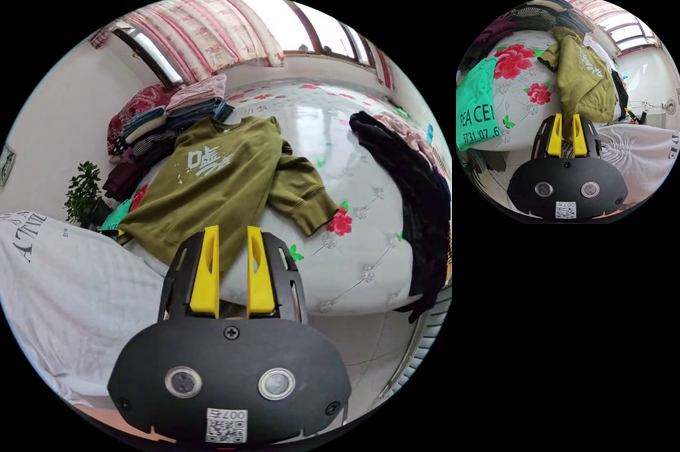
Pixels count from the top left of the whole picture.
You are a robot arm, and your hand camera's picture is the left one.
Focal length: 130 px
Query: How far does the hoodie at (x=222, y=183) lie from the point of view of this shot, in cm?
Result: 55.7 centimetres
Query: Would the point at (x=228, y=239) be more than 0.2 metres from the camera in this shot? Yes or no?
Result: Yes
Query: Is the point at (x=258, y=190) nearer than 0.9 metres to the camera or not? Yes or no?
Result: Yes
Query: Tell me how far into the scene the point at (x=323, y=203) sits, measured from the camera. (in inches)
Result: 12.9 inches
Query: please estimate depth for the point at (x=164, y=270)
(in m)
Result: 0.505 metres
